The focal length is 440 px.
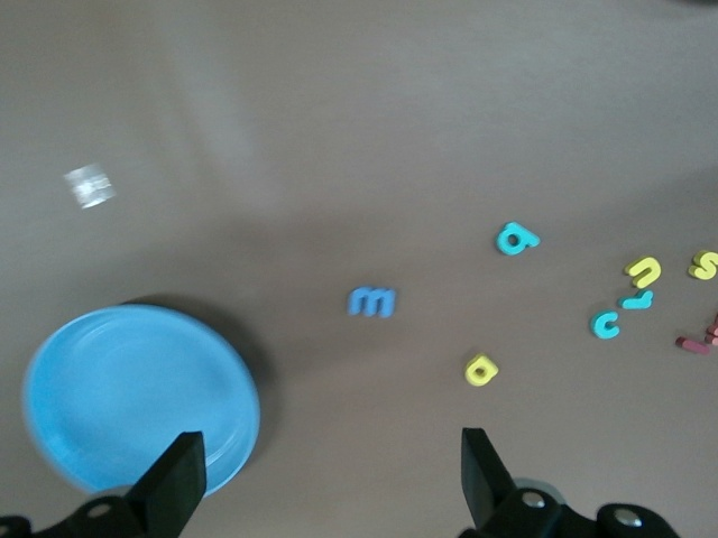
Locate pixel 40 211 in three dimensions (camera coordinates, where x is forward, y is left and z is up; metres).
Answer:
(0.357, 0.267, 0.052)

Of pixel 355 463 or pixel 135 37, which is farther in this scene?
pixel 355 463

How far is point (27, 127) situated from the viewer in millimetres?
340

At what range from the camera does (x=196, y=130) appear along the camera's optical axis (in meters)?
0.344

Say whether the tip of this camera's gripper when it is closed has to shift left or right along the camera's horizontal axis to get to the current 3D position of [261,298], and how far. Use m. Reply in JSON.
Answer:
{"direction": "left", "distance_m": 0.078}

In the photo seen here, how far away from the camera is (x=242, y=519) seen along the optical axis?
0.441 metres

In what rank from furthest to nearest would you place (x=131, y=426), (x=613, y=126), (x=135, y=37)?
(x=131, y=426), (x=613, y=126), (x=135, y=37)

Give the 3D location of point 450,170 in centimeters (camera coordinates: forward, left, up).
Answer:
(35.6, -7.2, 8.4)

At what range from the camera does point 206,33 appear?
0.326 meters

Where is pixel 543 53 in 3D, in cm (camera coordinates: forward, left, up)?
(33.5, -14.1, 17.2)

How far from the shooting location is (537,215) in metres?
0.367

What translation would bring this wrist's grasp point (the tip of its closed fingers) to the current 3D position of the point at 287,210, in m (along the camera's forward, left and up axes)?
(0.197, 0.052, 0.115)

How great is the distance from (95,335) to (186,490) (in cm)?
30.0

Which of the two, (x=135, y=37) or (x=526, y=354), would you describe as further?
(x=526, y=354)

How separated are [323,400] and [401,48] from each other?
1.014 feet

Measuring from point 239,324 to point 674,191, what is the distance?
391 millimetres

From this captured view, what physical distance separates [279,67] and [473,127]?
0.522 ft

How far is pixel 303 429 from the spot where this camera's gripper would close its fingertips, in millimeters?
270

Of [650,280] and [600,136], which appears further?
[650,280]

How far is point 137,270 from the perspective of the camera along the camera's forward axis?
14.64 inches

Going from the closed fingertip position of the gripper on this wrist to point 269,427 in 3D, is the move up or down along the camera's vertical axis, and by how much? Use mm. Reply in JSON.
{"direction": "down", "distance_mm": 85}

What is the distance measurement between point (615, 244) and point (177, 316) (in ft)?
1.242

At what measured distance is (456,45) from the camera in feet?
1.090

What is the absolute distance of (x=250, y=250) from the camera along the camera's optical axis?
370mm

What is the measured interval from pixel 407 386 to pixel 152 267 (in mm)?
251

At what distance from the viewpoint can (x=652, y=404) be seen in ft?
1.365

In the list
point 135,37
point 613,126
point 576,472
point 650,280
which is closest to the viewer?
point 135,37
